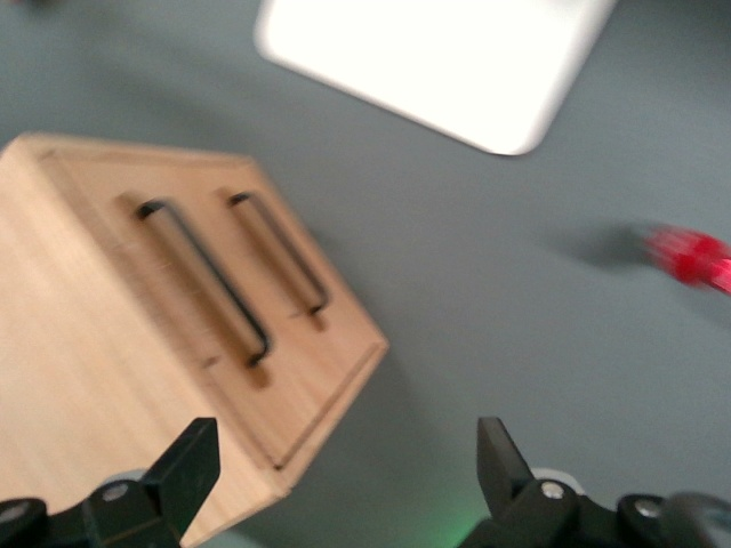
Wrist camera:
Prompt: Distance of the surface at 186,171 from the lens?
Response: 48.7 centimeters

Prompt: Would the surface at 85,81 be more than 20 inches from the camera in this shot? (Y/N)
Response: Y

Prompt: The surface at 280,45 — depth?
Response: 58.3 centimeters

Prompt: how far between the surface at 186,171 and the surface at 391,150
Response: 25.3 centimeters

